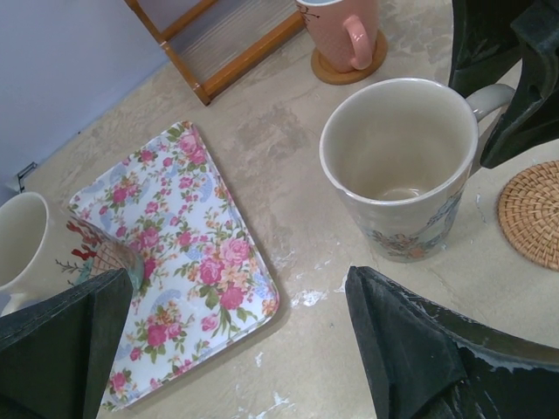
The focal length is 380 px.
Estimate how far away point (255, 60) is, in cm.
50.0
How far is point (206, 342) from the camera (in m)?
0.366
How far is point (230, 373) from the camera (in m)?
0.348
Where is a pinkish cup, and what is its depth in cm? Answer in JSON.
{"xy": [341, 21], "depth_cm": 35.8}
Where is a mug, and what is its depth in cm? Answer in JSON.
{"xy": [401, 150], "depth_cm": 29.9}
